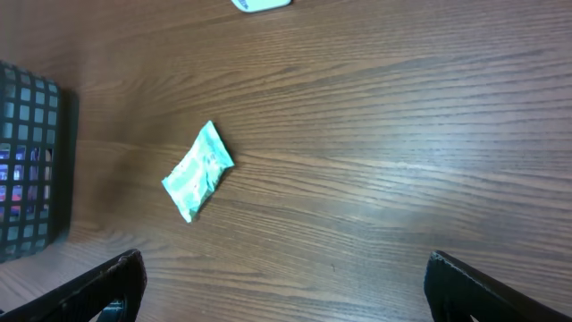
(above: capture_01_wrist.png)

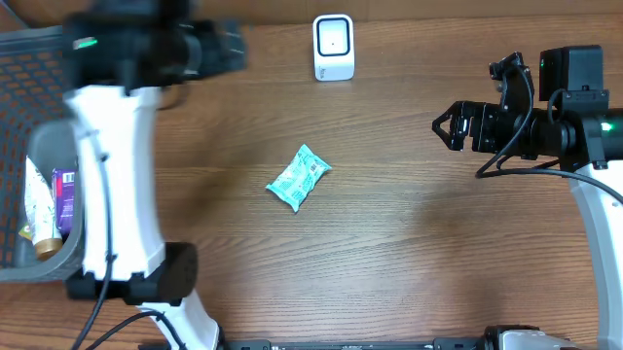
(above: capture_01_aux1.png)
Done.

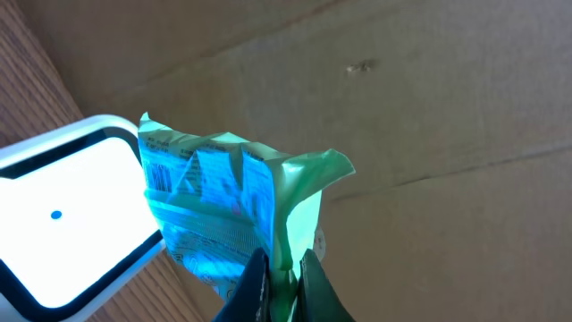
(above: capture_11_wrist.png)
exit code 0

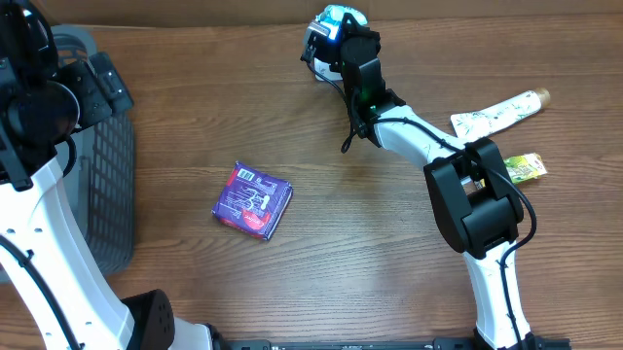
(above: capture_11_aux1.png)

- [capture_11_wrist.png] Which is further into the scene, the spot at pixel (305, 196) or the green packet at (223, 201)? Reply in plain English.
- The green packet at (223, 201) is the farther one.
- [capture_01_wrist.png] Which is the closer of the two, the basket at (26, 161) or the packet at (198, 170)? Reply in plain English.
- The nearer one is the packet.
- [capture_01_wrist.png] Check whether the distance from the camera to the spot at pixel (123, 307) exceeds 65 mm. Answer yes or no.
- yes
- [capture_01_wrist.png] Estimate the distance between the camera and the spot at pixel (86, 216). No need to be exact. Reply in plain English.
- It's 578 mm away.
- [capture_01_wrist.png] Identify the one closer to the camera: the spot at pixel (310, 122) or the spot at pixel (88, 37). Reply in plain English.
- The nearer one is the spot at pixel (310, 122).
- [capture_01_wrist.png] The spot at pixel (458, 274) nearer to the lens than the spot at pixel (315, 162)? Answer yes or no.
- yes
